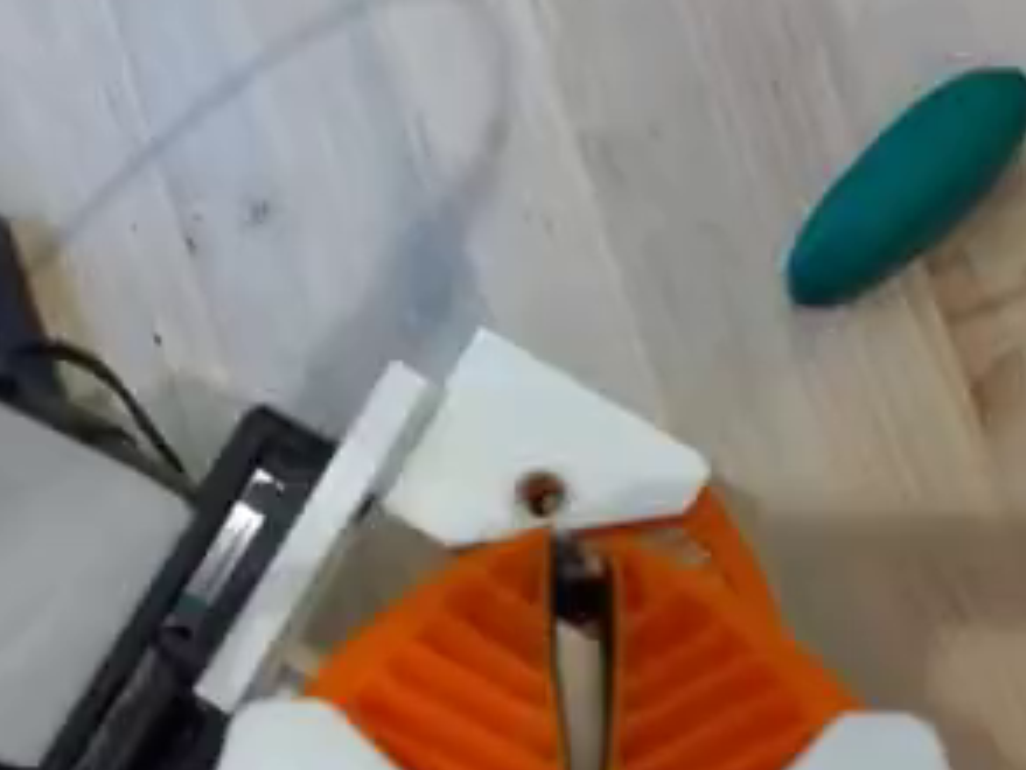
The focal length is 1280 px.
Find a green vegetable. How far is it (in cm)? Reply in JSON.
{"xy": [912, 180], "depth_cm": 37.9}
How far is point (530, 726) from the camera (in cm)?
13.9
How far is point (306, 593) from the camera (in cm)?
23.9
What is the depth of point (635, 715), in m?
0.140
